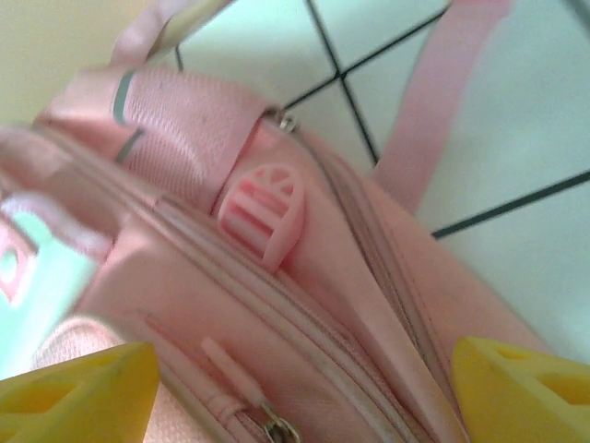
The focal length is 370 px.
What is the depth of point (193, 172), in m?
0.169
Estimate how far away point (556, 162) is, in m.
0.145
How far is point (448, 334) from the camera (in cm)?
13.4
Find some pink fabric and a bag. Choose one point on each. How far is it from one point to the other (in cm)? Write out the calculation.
Pink fabric: pixel (418, 138), depth ≈ 17.2 cm
Bag: pixel (301, 311), depth ≈ 11.6 cm
Gap across the image ≈ 8.9 cm
Depth gap = 17.2 - 11.6 = 5.6 cm
Straight-line distance = √(gap across the image² + depth gap²) = √(8.9² + 5.6²) = 10.5 cm
